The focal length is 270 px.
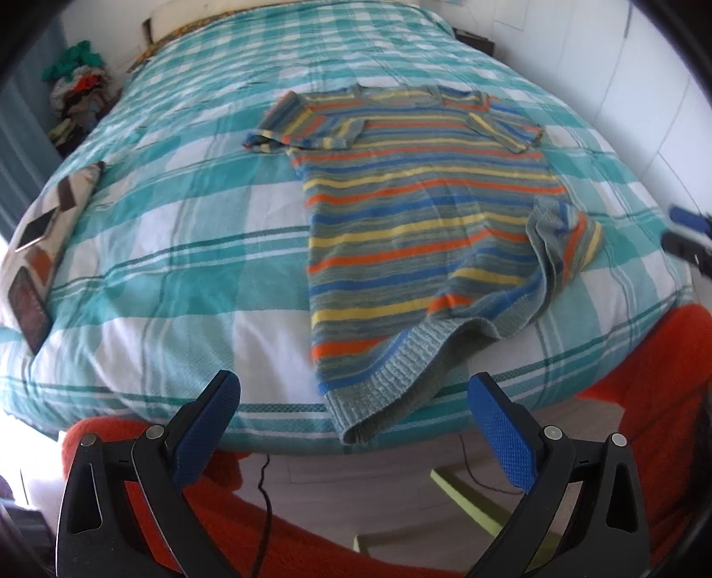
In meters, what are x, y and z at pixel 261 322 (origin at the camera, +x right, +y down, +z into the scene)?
(-0.072, 0.021, 0.210)

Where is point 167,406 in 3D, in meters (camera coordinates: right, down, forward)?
(-0.152, 0.091, 0.176)

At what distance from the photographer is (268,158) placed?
322mm

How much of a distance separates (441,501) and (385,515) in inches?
5.42

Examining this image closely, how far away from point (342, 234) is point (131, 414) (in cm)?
26.5

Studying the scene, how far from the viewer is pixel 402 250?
242mm

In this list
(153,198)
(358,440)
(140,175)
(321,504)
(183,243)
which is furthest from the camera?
(321,504)

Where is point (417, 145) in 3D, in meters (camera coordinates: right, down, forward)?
(0.085, -0.200, 0.321)

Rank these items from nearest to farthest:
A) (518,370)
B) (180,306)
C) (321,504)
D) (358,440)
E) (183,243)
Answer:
(358,440) → (518,370) → (180,306) → (183,243) → (321,504)

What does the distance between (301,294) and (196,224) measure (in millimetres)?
165

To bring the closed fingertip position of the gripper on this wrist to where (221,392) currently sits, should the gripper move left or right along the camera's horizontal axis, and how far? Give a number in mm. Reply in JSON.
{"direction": "left", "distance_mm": 49}

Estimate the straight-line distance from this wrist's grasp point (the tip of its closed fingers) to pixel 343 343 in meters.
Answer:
0.062

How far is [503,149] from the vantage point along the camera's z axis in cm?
33.0

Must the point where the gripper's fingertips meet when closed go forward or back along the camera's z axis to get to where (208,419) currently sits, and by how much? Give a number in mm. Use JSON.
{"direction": "back", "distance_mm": 52}

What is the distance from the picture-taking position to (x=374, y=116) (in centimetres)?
36.3

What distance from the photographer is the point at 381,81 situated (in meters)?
0.436

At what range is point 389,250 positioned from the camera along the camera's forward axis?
24.2cm

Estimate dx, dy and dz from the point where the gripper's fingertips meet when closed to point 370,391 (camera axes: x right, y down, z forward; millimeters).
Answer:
(11, 24, 33)

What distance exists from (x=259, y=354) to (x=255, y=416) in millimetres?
48

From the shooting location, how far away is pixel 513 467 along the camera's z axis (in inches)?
2.44

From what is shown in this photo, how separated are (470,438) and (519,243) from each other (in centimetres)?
53.1

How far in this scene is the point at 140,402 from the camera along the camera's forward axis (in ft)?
0.568

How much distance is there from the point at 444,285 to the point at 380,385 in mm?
91

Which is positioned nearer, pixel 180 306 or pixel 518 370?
pixel 518 370

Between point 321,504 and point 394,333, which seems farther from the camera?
point 321,504

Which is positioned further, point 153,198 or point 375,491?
point 375,491

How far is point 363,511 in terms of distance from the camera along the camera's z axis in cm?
50.4
